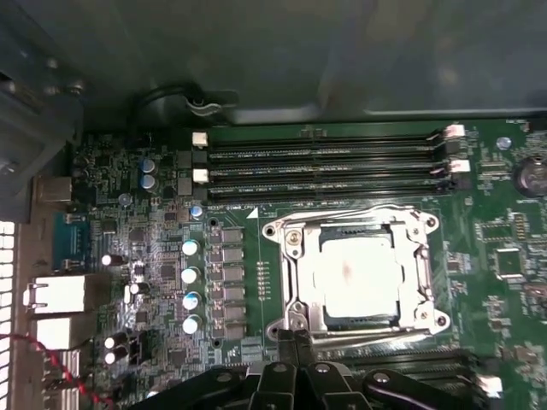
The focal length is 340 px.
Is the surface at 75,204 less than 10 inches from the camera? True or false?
true

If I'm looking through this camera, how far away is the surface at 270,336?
7.2 inches

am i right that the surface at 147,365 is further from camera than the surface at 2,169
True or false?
true

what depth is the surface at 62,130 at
5.7 inches

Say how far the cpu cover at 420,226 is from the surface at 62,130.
7.3 inches

